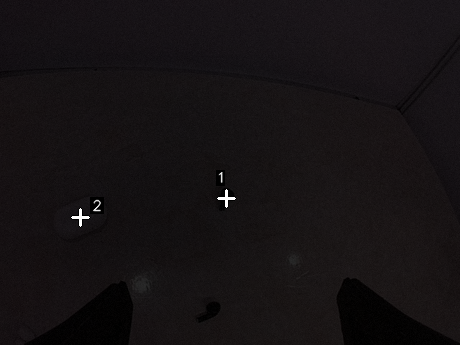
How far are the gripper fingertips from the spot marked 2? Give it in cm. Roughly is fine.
about 22 centimeters
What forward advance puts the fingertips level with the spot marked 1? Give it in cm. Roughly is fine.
about 22 centimeters
